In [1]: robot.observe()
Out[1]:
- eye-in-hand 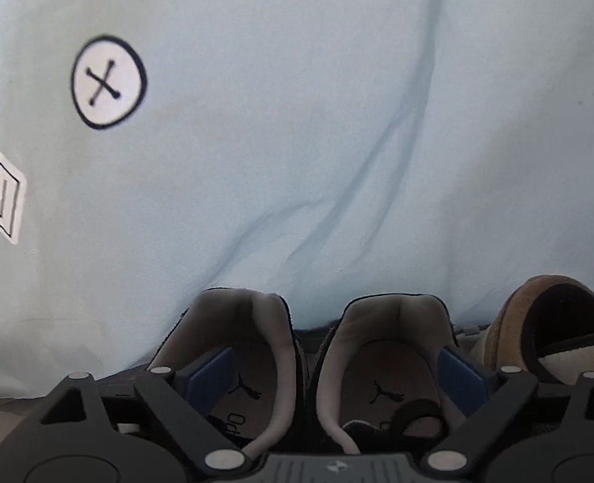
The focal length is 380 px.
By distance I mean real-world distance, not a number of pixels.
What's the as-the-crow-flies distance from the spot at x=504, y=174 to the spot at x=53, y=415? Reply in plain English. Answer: The vector from the spot at x=504, y=174 to the spot at x=53, y=415 has a length of 16.3 centimetres.
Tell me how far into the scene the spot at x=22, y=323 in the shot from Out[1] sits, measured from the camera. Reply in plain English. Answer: The distance between the lens and the spot at x=22, y=323 in the shot from Out[1] is 17.0 centimetres.
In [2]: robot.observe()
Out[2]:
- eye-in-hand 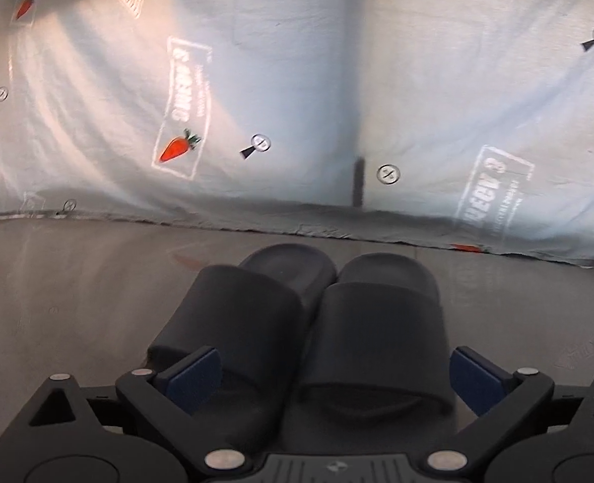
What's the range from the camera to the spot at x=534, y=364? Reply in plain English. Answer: From the lens, the spot at x=534, y=364 is about 27.8 centimetres away.
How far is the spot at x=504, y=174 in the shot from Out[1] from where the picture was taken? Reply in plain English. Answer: The spot at x=504, y=174 in the shot from Out[1] has a depth from the camera of 12.9 centimetres.
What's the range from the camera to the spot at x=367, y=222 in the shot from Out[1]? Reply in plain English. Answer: From the look of it, the spot at x=367, y=222 in the shot from Out[1] is 14.6 centimetres from the camera.
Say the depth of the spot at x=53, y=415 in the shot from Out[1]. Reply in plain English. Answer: The depth of the spot at x=53, y=415 in the shot from Out[1] is 6.5 centimetres.
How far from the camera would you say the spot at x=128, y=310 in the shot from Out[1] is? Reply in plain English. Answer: The spot at x=128, y=310 in the shot from Out[1] has a depth from the camera of 16.1 centimetres.
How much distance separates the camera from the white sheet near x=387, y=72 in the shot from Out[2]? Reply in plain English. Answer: The camera is separated from the white sheet near x=387, y=72 in the shot from Out[2] by 43.5 centimetres.
